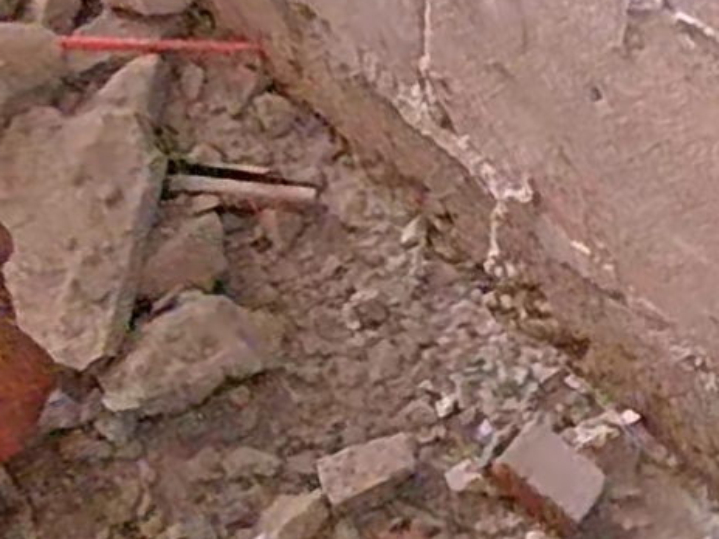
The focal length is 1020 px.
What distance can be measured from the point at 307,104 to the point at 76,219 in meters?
0.208

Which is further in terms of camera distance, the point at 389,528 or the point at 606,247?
the point at 389,528

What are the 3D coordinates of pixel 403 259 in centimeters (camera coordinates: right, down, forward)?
(3.3, -0.7, 76.4)

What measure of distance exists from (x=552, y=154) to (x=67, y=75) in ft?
1.443

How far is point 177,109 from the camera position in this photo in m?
0.822

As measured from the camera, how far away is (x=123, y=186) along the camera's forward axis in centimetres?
71.5

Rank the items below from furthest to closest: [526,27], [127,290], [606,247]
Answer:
[127,290] → [606,247] → [526,27]

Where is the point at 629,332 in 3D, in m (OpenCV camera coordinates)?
(0.163, 0.038, 0.609)

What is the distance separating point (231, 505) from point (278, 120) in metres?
0.307

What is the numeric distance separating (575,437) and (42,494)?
363 mm

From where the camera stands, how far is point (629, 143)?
1.604 ft

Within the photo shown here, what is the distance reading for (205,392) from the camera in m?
0.723

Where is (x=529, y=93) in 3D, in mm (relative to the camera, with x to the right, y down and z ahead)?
(89, -92, 538)

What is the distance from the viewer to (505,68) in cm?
54.1

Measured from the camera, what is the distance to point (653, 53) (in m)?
0.436

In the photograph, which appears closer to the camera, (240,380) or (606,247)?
(606,247)

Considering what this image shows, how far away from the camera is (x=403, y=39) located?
609mm

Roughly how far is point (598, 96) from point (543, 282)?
7.85 inches

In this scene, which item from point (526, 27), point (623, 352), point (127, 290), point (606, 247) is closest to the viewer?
point (526, 27)

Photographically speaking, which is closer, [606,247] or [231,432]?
[606,247]

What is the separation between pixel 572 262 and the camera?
611mm

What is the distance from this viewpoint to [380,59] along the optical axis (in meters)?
0.649

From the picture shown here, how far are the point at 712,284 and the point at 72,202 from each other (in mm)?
439
